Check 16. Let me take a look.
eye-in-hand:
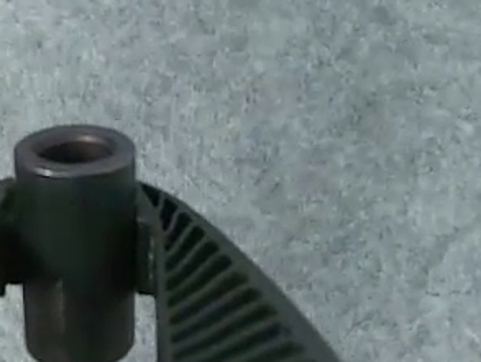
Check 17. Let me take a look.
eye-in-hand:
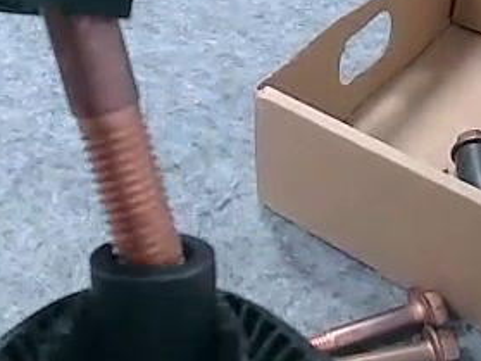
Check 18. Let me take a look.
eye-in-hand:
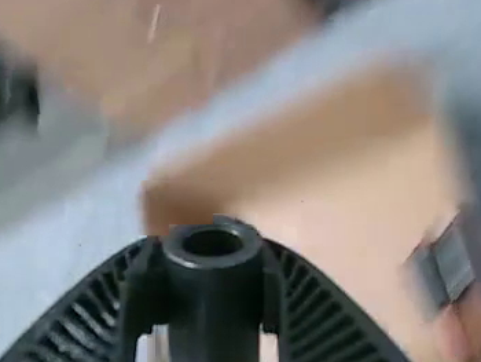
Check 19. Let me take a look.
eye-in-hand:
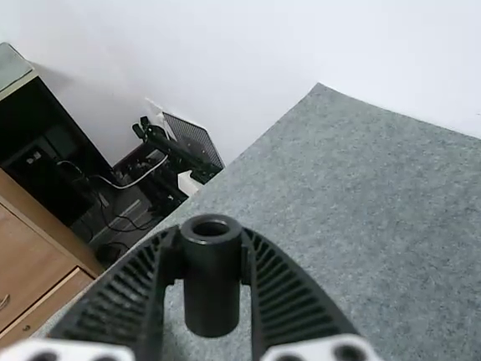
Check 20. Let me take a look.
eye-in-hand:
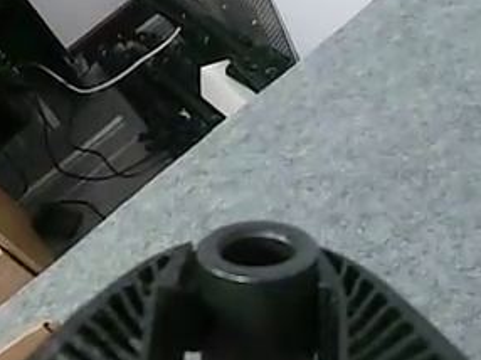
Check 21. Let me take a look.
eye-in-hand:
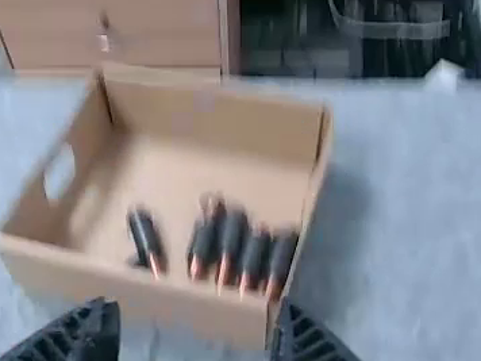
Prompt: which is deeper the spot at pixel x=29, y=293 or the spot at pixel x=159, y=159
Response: spot at pixel x=159, y=159

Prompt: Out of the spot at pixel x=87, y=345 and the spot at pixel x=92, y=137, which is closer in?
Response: spot at pixel x=87, y=345

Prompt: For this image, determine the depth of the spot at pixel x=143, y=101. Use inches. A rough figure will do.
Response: 19

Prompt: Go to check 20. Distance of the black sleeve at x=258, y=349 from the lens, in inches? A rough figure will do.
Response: 5

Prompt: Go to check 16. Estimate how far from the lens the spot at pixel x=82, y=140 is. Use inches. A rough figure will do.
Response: 5

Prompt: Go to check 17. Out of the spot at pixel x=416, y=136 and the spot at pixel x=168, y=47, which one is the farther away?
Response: spot at pixel x=168, y=47

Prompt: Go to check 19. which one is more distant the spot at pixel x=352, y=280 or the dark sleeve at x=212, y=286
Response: spot at pixel x=352, y=280

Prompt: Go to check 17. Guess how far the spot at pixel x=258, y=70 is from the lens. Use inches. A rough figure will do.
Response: 16

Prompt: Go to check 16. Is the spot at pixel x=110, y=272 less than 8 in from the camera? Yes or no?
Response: Yes

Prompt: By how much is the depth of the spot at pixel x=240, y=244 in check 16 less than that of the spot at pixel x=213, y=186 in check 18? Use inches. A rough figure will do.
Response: 4

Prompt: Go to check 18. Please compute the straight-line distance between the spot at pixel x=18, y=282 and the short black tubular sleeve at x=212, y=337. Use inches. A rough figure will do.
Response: 19

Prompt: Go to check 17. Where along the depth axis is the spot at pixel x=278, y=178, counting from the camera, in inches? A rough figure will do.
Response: 13

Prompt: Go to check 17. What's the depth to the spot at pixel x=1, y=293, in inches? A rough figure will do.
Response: 12

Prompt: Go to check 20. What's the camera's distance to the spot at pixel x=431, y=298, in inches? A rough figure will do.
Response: 16

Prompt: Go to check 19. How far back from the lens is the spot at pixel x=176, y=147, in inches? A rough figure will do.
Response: 48

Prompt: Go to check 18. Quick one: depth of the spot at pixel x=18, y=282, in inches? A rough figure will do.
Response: 22

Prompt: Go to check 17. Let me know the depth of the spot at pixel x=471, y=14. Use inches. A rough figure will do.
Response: 16

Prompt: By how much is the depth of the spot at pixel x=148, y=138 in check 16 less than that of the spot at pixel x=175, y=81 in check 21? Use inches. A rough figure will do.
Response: 6

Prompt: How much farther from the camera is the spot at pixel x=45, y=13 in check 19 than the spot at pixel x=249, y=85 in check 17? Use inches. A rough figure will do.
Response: 29

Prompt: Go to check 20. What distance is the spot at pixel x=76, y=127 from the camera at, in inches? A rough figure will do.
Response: 64

